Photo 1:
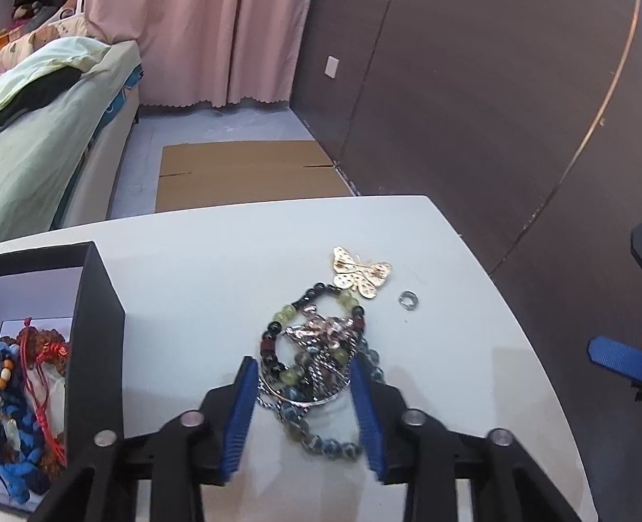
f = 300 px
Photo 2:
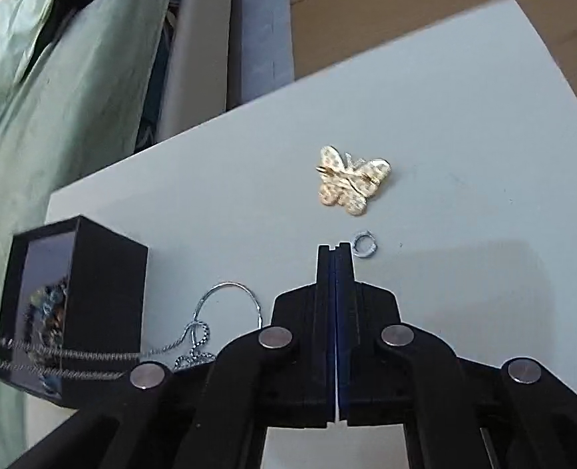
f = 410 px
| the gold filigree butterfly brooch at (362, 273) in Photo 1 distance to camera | 0.202 m |
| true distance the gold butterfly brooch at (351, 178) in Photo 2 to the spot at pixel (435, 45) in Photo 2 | 0.095 m |
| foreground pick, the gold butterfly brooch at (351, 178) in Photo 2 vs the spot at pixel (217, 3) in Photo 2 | The gold butterfly brooch at (351, 178) in Photo 2 |
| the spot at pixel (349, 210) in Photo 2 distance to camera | 0.205 m |
